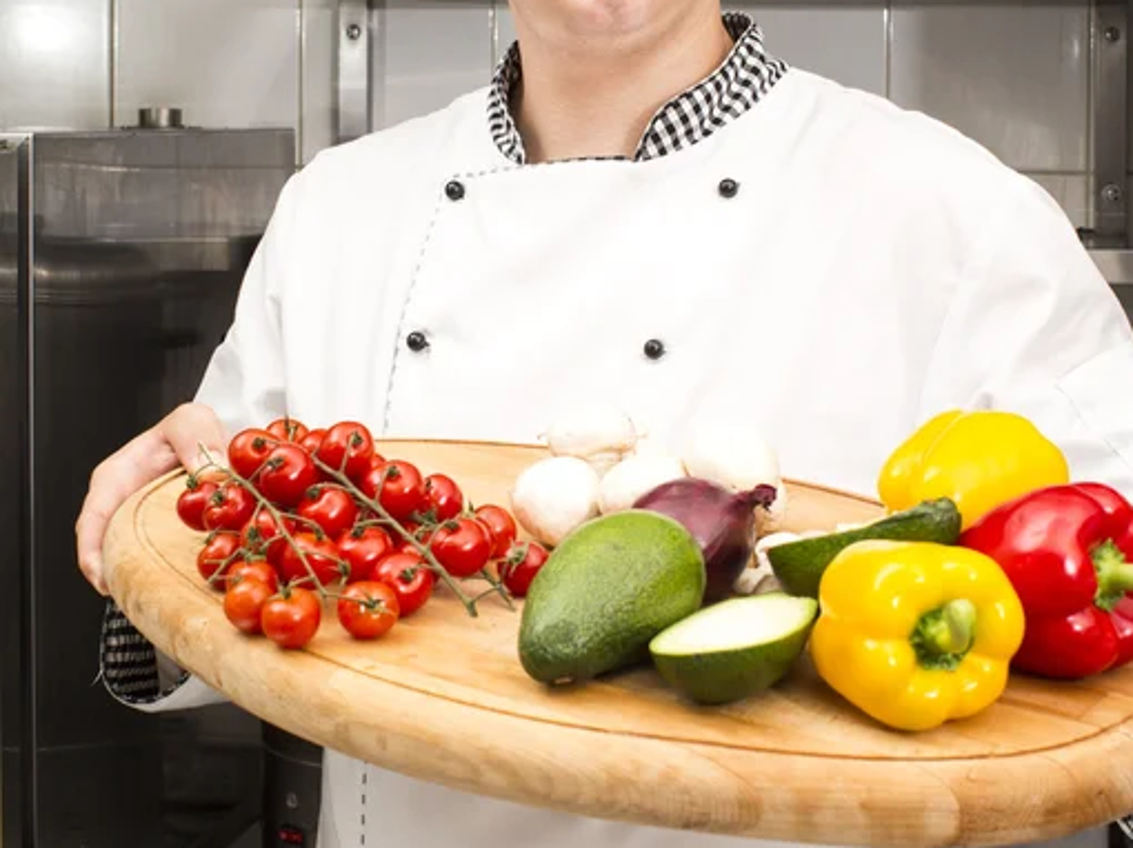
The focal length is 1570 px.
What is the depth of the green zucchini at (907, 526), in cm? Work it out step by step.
Opposite edges: (775, 576), (961, 523)
Real span: about 9.3 cm
Span in pixels = sqrt((961 - 775)^2 + (576 - 523)^2) = 193 px
Depth = focal length * real span / span in pixels = 1570 * 9.3 / 193 = 75.7 cm
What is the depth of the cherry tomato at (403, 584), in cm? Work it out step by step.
Opposite edges: (386, 555), (424, 605)
Real span: about 3.2 cm
Span in pixels = sqrt((424 - 386)^2 + (605 - 555)^2) = 63 px
Depth = focal length * real span / span in pixels = 1570 * 3.2 / 63 = 79.7 cm
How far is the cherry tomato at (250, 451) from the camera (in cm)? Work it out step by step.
Opposite edges: (267, 429), (234, 471)
Real span: about 3.2 cm
Span in pixels = sqrt((267 - 234)^2 + (471 - 429)^2) = 53 px
Depth = focal length * real span / span in pixels = 1570 * 3.2 / 53 = 94.8 cm
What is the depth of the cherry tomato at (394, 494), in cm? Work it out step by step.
Opposite edges: (375, 465), (420, 509)
Real span: about 3.7 cm
Span in pixels = sqrt((420 - 375)^2 + (509 - 465)^2) = 63 px
Depth = focal length * real span / span in pixels = 1570 * 3.7 / 63 = 92.2 cm
